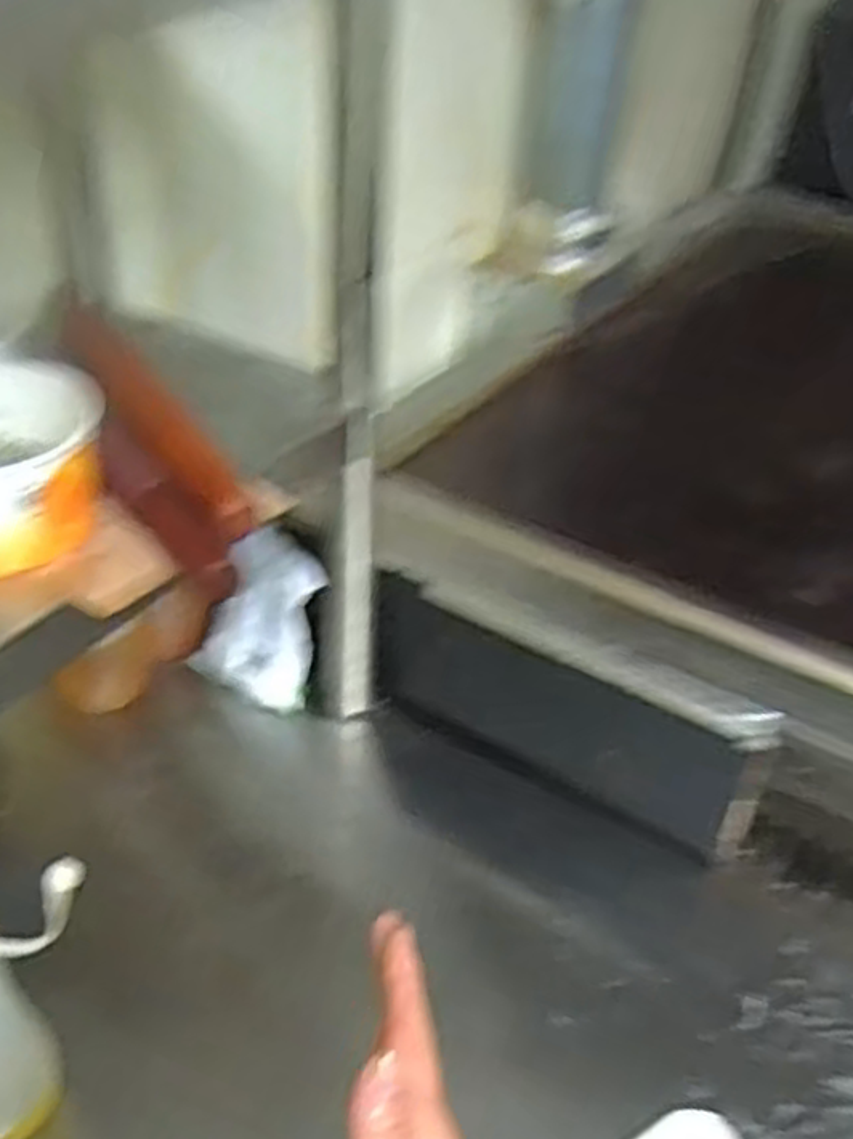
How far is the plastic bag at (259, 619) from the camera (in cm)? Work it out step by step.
Opposite edges: (295, 538), (239, 696)
Physical size: about 14.5 cm
Size in the image = sqrt((295 - 239)^2 + (696 - 538)^2) = 168 px
Focal length: about 1100 px
Distance = focal length * physical size / size in the image = 1100 * 14.5 / 168 = 94.9 cm
